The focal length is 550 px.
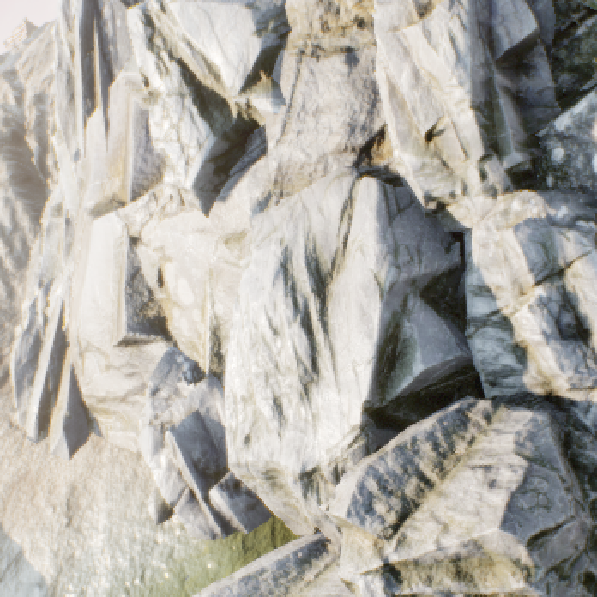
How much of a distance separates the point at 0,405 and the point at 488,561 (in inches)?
821

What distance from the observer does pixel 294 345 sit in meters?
9.92

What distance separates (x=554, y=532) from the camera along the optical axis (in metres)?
5.72

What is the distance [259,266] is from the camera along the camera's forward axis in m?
11.6

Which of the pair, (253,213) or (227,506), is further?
(253,213)

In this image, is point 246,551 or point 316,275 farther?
point 246,551

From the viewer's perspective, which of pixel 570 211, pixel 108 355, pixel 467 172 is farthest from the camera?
pixel 108 355

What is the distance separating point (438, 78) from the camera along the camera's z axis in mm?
8501

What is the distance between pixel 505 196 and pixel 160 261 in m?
9.97

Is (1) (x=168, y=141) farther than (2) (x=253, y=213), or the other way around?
(1) (x=168, y=141)

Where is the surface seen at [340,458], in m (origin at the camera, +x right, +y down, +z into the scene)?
(0.68, 2.63, 8.62)

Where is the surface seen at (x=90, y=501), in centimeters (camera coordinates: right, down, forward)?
(-632, 619, 1584)

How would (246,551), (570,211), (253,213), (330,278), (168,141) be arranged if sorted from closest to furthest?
(570,211), (330,278), (246,551), (253,213), (168,141)

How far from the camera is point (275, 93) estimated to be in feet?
40.3

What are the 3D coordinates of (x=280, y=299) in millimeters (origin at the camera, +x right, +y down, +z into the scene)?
(-344, 83, 10524)

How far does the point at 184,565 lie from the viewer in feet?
39.8

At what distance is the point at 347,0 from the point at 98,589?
14.4 metres

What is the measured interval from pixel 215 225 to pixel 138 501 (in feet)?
25.8

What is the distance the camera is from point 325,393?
928cm

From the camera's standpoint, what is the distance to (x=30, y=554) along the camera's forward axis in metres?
15.6

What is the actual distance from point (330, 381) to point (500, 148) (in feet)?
14.3

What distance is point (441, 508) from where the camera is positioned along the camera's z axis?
6.65 m

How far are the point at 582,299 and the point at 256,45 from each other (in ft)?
28.2
